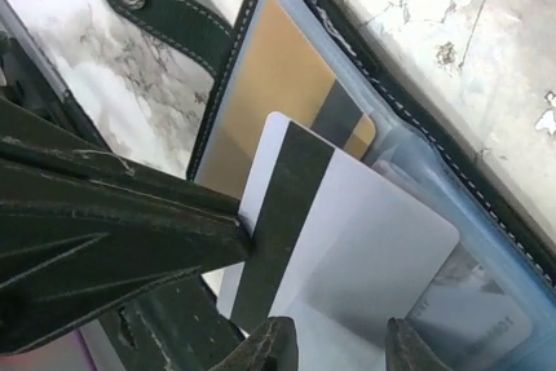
how far the gold credit card from gripper fingers
Use mm. Tell me briefly.
Roughly 75mm.
